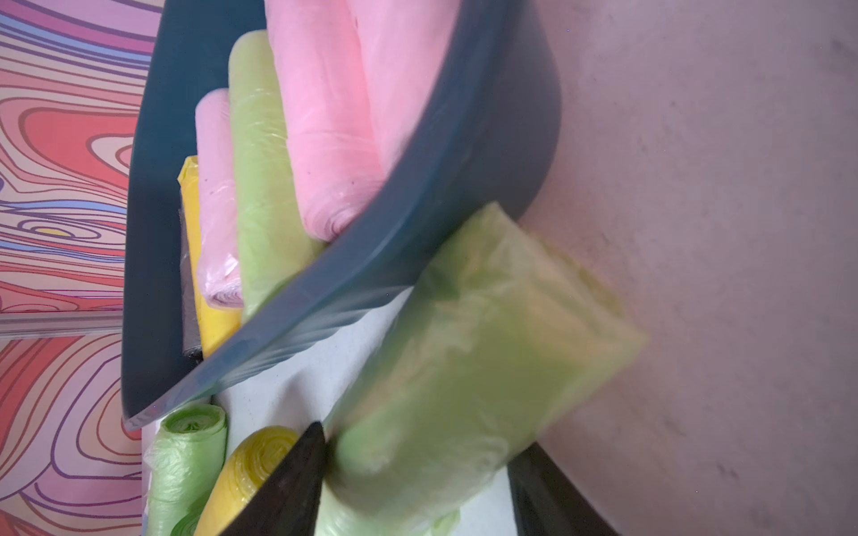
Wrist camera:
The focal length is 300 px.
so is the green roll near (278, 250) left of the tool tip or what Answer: Yes
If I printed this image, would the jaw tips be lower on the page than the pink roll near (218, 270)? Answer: Yes
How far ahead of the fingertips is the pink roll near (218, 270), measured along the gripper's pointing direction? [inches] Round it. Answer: About 3 inches
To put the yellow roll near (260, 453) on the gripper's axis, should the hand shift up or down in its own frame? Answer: Down
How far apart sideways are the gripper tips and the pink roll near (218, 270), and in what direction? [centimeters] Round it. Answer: Left by 11 centimeters
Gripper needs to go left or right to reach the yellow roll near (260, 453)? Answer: Left
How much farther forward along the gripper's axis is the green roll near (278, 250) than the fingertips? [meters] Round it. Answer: About 0.06 meters
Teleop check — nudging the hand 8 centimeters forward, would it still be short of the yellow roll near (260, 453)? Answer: No
